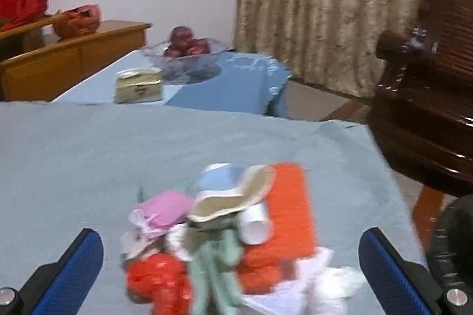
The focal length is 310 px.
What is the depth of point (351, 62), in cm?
215.0
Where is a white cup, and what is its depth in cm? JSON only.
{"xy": [258, 222], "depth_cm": 27.0}
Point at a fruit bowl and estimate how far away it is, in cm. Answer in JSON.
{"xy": [187, 55], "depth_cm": 88.2}
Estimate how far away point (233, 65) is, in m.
1.03
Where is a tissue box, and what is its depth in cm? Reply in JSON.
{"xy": [138, 84], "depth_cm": 72.2}
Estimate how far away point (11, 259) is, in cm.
31.1
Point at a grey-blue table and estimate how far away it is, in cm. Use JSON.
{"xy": [26, 199], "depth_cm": 41.6}
